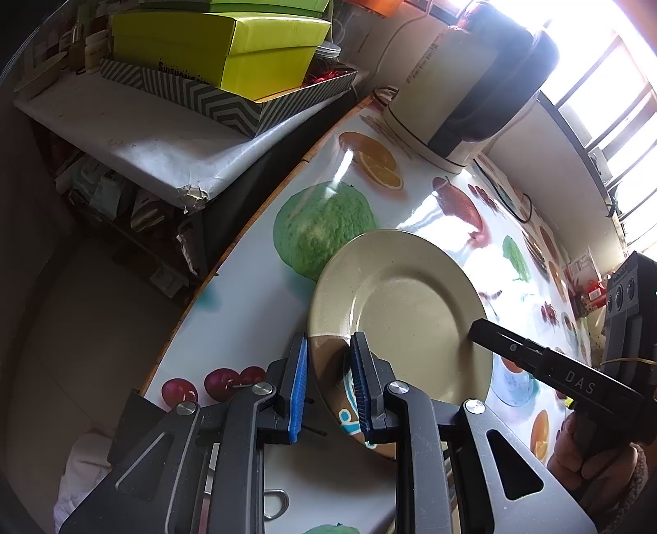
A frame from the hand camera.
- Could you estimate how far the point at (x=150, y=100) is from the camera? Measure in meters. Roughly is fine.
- 0.17 m
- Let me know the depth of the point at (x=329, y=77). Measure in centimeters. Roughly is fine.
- 26 cm
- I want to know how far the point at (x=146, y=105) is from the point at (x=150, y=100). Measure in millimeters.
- 11 mm
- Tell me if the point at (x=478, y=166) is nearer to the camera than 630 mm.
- Yes
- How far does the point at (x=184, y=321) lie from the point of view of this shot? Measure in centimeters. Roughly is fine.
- 12 cm
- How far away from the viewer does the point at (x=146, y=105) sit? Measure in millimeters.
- 164 mm
